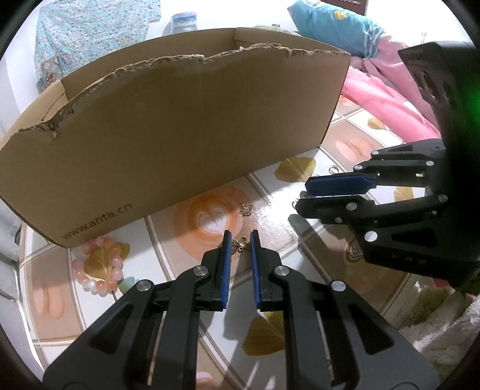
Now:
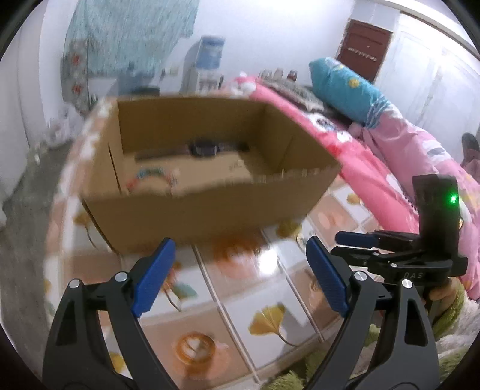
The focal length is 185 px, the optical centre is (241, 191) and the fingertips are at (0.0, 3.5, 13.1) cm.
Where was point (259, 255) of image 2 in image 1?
[252, 216]
